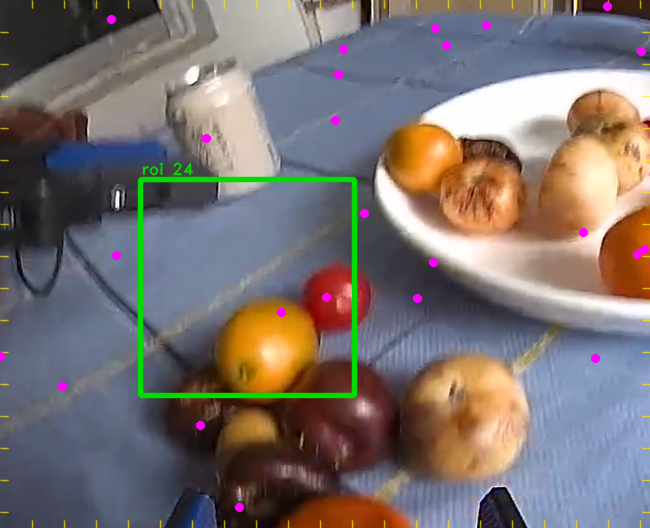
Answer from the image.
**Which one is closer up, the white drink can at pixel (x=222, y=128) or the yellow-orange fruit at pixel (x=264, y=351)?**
The yellow-orange fruit.

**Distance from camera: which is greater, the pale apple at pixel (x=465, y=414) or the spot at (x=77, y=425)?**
The spot at (x=77, y=425).

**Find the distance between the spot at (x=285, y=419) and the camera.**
~7.7 inches.

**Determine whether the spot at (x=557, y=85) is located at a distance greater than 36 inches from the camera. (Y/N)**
N.

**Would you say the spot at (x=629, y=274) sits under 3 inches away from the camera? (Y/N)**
N.

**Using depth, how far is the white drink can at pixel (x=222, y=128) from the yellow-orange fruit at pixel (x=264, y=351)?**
~9.0 inches.

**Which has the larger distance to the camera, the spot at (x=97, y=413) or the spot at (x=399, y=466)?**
The spot at (x=97, y=413).

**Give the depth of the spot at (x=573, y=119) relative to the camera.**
~12.8 inches.

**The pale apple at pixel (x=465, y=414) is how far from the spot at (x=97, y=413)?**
~6.9 inches.

